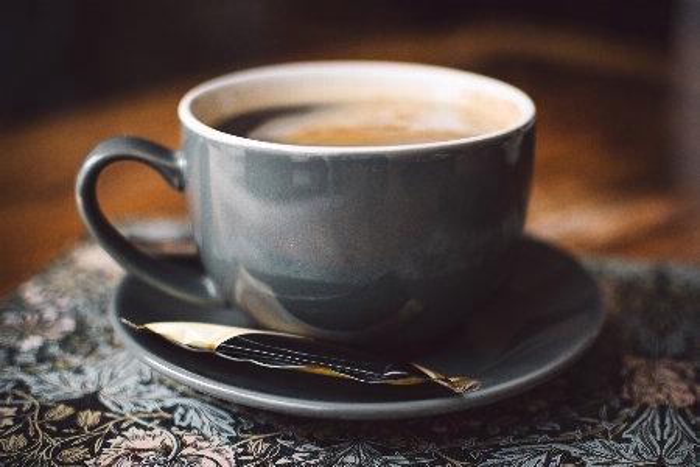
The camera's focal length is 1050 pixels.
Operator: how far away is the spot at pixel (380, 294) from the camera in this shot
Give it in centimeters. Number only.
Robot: 30.0
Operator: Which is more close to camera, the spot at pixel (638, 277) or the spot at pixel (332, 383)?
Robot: spot at pixel (332, 383)
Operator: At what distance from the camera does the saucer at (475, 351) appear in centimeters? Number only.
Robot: 31.8
